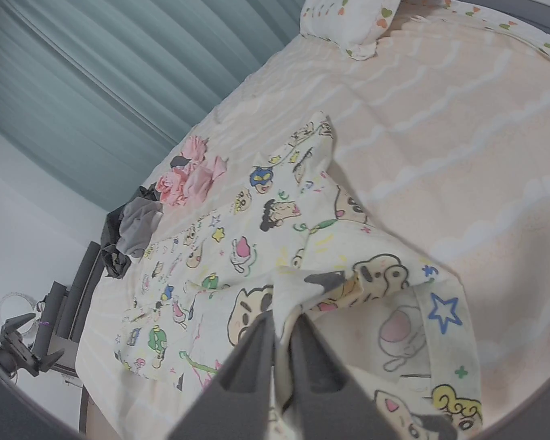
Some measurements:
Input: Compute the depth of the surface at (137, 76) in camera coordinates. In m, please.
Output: Roughly 1.145 m from the viewpoint.
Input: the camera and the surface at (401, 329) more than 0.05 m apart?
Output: yes
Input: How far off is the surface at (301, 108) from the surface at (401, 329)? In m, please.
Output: Around 0.384 m, point to point.
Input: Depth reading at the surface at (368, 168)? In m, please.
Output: It's roughly 0.208 m from the lens.
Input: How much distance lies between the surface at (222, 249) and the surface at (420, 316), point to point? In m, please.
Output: I'd say 0.259 m.
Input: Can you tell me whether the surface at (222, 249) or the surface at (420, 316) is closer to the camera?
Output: That would be the surface at (420, 316).
